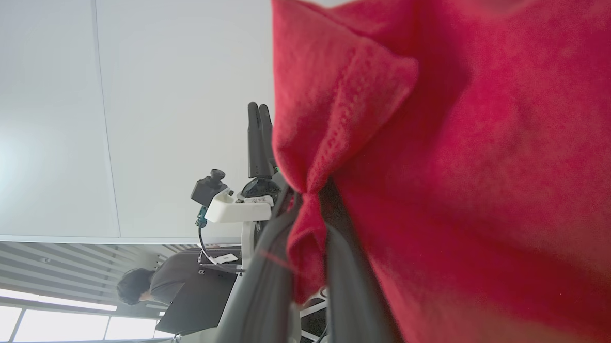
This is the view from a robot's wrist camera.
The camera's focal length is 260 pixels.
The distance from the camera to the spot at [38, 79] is 37.5in.
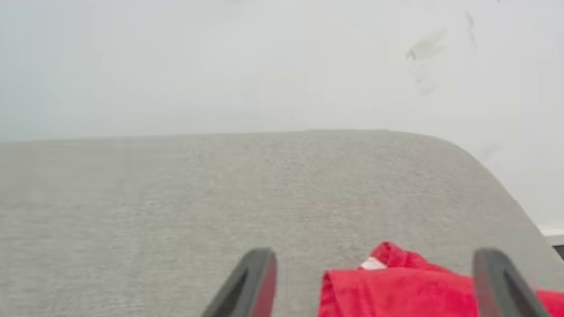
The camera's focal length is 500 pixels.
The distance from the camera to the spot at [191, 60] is 22.3in.
